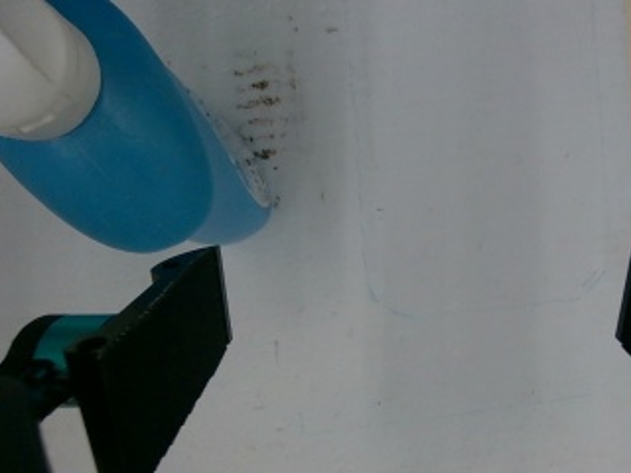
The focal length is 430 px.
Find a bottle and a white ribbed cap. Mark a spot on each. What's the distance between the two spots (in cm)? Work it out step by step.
Bottle: at (81, 111), depth ~ 10.5 cm
White ribbed cap: at (30, 73), depth ~ 9.1 cm
Difference across the image ~ 0.4 cm
Depth difference = 10.5 - 9.1 = 1.4 cm
Straight-line distance = sqrt(difference across the image**2 + depth difference**2) = sqrt(0.4**2 + 1.4**2) = 1.5 cm
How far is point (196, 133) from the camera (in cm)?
13.4
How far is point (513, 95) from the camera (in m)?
0.302
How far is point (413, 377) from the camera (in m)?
0.296
